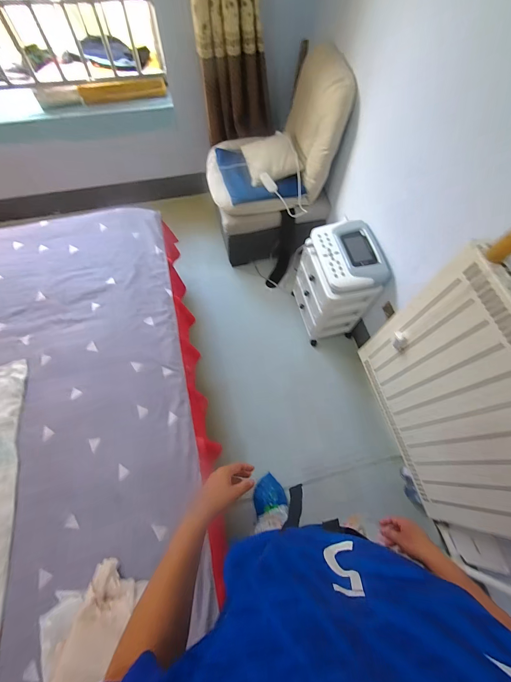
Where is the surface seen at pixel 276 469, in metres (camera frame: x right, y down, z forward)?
(0.106, 0.654, 1.410)

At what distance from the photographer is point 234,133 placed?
156.4 centimetres

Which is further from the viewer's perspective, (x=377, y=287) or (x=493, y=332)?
(x=377, y=287)

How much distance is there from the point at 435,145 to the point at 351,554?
46.58 inches

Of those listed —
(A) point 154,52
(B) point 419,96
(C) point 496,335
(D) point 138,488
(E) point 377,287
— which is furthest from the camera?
(A) point 154,52

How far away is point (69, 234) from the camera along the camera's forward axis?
1244mm

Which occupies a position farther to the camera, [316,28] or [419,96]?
[316,28]

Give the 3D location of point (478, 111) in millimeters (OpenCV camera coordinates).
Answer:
(624, -643, 776)

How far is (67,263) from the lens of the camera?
117.3 cm

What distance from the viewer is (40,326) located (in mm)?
1031

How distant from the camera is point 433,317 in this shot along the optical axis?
0.86 m

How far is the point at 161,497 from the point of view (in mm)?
815

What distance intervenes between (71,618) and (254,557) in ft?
2.34

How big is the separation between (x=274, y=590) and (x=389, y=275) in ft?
3.73

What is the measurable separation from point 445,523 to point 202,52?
224.2 cm

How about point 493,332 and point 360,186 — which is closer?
point 493,332

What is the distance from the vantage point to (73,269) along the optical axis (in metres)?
1.16

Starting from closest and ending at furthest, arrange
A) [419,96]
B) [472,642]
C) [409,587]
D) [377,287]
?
[472,642] → [409,587] → [419,96] → [377,287]

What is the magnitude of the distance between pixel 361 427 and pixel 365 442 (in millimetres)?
74

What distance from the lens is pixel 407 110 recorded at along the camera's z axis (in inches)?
38.51

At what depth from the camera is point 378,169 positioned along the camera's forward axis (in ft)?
3.83

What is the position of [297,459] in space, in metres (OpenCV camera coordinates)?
(0.213, 0.602, 1.411)

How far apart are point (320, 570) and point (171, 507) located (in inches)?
24.66
